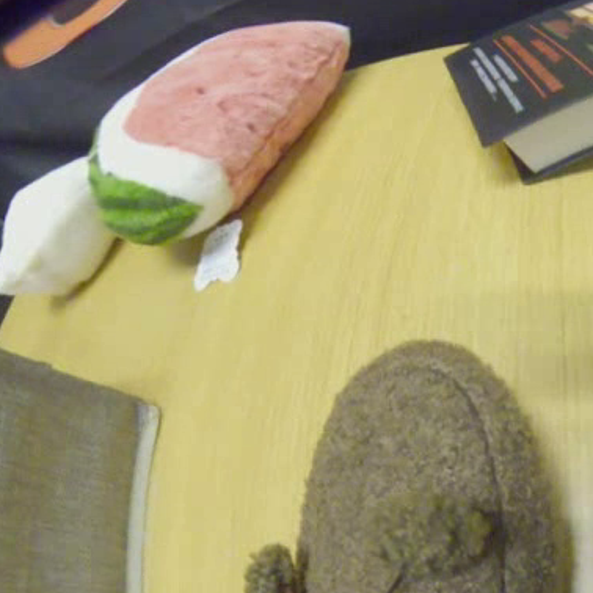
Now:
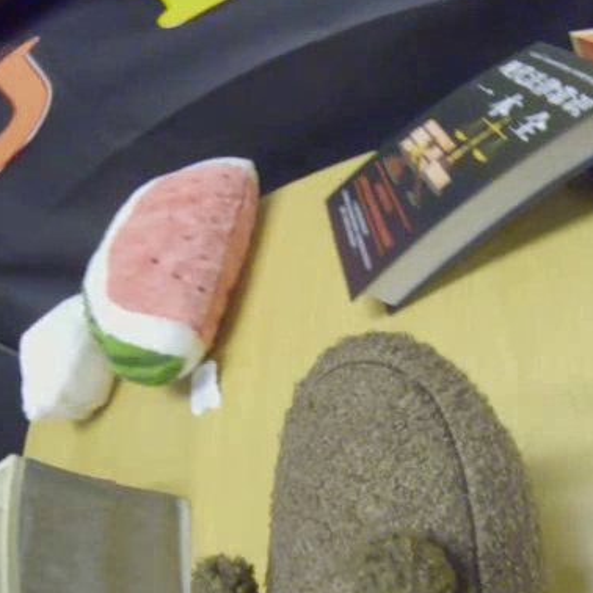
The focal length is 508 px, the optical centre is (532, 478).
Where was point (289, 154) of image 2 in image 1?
[390, 41]
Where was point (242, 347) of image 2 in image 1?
[284, 213]
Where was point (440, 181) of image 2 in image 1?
out of view
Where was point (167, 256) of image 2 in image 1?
[218, 88]
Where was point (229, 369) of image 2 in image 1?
[259, 236]
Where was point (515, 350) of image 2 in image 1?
out of view
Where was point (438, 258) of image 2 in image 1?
out of view
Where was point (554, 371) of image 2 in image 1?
out of view
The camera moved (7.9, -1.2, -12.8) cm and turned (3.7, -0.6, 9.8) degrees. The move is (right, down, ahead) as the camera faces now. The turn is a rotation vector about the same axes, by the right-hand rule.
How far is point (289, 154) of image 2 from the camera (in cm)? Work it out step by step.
Same point in image 1: (390, 41)
Lens distortion: too large to triangulate
Depth ≈ 48.7 cm
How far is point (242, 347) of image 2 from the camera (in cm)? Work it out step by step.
Same point in image 1: (284, 213)
Lens distortion: too large to triangulate
Depth ≈ 39.3 cm
